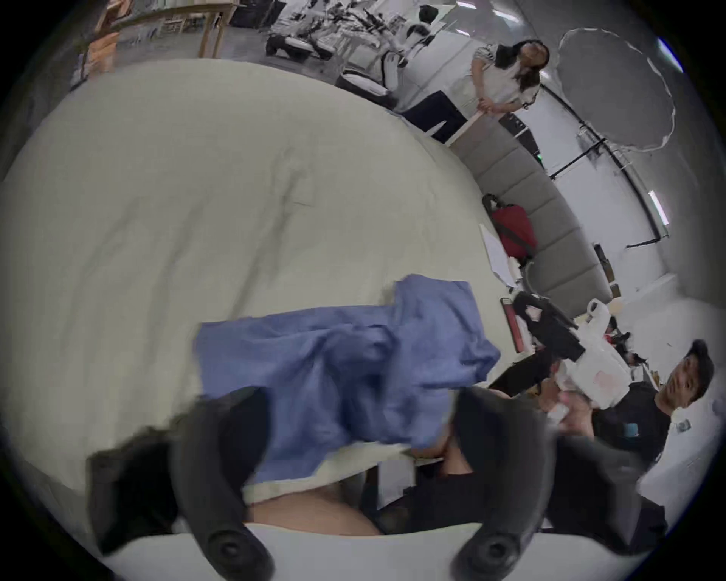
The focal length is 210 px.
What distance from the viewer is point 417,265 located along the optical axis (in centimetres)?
36.2

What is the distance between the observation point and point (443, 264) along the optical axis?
1.367 feet

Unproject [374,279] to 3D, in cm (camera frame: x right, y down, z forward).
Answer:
(1.5, -1.6, 29.3)

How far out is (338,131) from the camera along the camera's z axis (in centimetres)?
42.8

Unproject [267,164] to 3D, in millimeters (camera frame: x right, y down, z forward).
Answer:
(-145, -192, 270)

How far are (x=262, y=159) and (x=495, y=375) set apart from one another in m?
0.597

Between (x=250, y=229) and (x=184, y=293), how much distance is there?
4.07 inches

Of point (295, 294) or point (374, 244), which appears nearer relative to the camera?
point (295, 294)

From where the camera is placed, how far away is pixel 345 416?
16.7 centimetres

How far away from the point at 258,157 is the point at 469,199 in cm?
76.0

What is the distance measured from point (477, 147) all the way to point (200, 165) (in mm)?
1242

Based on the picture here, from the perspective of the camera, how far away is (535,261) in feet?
2.358

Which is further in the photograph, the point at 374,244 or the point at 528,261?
the point at 528,261

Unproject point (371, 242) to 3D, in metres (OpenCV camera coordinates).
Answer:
(0.012, -0.074, 0.321)

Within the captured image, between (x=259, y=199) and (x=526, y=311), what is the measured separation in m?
0.389

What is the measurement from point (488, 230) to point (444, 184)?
244 millimetres

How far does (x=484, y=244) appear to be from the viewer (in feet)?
2.039

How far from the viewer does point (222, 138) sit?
241 millimetres

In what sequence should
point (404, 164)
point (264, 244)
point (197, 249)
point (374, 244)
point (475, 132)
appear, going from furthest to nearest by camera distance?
1. point (475, 132)
2. point (404, 164)
3. point (374, 244)
4. point (264, 244)
5. point (197, 249)

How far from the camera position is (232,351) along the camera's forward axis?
0.160m

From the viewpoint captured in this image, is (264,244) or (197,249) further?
(264,244)

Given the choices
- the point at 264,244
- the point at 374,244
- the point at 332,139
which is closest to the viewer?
the point at 264,244

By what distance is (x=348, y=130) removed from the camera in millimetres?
456
